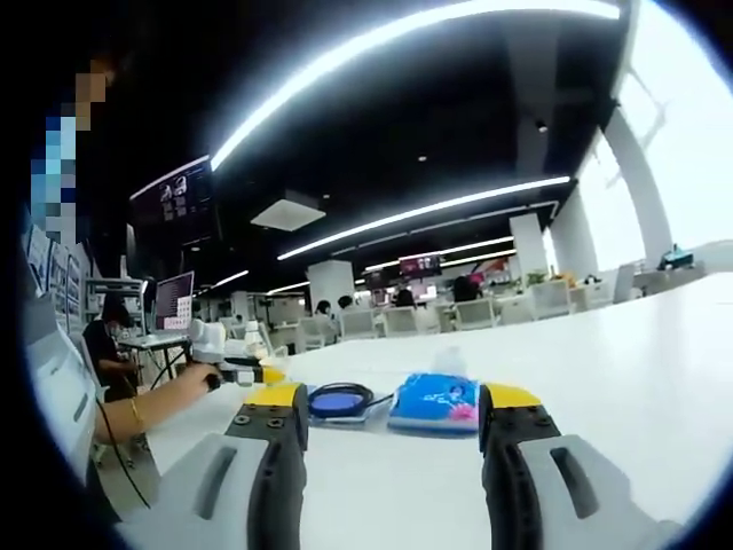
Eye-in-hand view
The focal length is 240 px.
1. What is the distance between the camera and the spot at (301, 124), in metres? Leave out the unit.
2.156
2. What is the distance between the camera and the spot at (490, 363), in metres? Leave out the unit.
0.557
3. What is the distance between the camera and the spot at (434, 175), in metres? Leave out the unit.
3.477
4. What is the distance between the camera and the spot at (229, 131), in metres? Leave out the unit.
1.773
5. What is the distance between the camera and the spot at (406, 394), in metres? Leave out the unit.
0.327
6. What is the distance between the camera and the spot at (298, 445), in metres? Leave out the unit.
0.072
